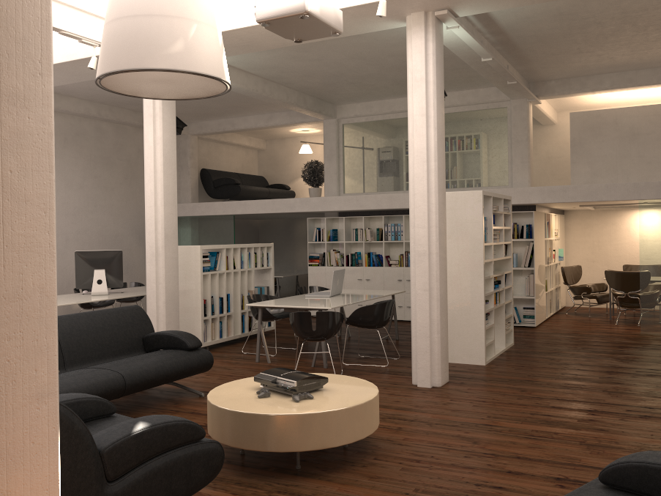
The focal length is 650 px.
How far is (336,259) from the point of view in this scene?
1595cm

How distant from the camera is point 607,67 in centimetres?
1289

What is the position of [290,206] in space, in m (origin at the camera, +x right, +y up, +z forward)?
(-0.97, 1.03, 16.03)

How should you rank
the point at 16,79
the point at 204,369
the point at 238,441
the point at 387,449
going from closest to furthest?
the point at 16,79 → the point at 238,441 → the point at 387,449 → the point at 204,369

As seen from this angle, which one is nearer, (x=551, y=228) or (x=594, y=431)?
(x=594, y=431)

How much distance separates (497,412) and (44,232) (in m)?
5.63

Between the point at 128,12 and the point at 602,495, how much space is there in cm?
571

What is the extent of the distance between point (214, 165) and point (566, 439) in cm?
1571

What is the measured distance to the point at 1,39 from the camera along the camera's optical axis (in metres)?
3.05

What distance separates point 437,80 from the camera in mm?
8621

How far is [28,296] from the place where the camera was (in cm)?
318

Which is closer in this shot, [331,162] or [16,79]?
[16,79]

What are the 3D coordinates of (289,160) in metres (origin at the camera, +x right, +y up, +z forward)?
(-1.37, 2.91, 21.68)

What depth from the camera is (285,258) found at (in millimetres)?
21852

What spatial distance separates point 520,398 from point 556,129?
11.6m

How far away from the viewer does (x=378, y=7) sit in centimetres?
756

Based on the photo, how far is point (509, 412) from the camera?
291 inches

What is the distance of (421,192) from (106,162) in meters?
10.5

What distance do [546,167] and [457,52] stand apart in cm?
831

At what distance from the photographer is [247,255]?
12.9m

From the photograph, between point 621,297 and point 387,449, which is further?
point 621,297

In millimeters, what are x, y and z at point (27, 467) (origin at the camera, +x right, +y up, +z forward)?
(-1455, -1054, 3172)

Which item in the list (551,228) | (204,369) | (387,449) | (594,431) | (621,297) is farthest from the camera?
(551,228)
